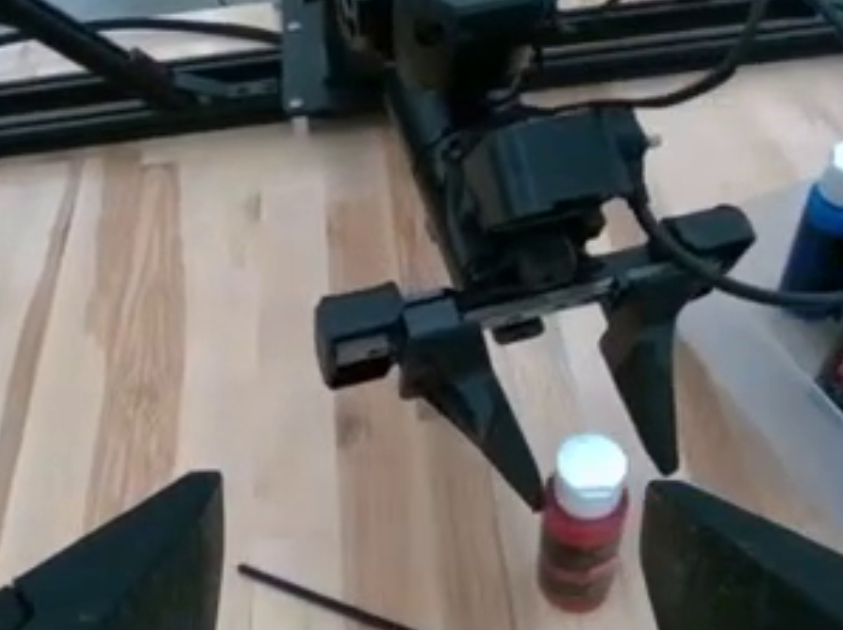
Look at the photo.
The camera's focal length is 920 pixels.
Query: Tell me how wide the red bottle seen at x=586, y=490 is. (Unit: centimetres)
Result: 3.2 centimetres
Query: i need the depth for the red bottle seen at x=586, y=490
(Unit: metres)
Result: 0.347 metres
